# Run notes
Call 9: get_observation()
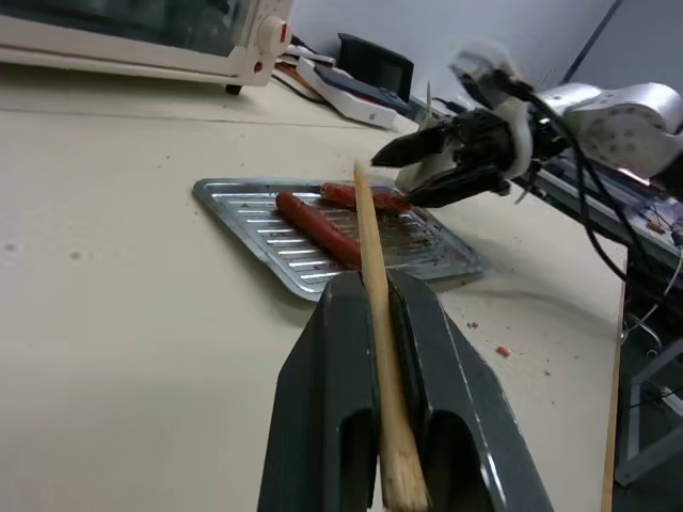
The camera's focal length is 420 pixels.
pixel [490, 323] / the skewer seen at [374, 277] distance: 23.0 cm.
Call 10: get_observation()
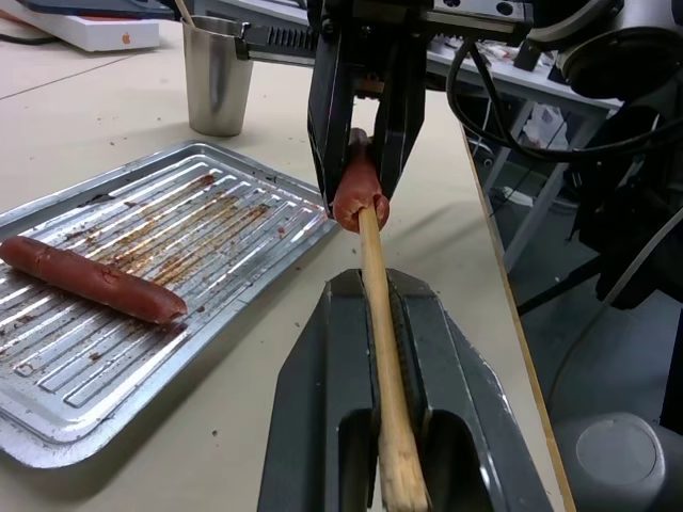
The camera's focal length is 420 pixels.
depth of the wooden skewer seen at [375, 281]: 8.9 cm.
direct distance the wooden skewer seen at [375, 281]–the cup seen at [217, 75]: 33.2 cm.
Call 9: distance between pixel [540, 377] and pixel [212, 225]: 22.5 cm.
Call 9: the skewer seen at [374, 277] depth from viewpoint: 9.1 cm.
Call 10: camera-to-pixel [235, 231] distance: 26.4 cm.
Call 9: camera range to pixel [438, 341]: 6.9 cm.
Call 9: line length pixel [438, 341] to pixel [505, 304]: 28.3 cm.
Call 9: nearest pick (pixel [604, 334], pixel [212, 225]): Pixel [212, 225].
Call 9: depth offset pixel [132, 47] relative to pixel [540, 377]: 8.9 cm.
